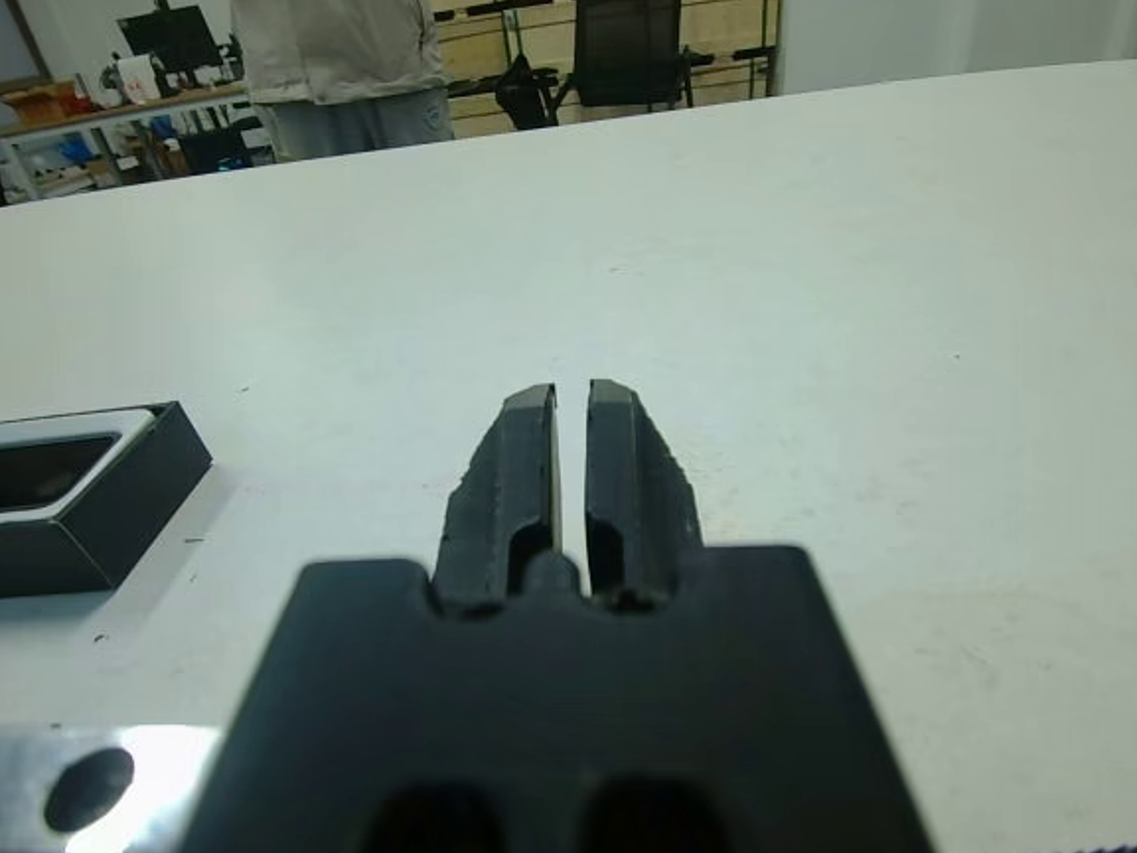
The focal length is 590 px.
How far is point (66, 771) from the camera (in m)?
0.097
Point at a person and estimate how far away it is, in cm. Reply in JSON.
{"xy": [322, 14], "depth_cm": 113.2}
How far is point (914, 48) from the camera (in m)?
2.067
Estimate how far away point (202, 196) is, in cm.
53.1
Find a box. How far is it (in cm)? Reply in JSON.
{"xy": [58, 496], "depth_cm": 13.2}
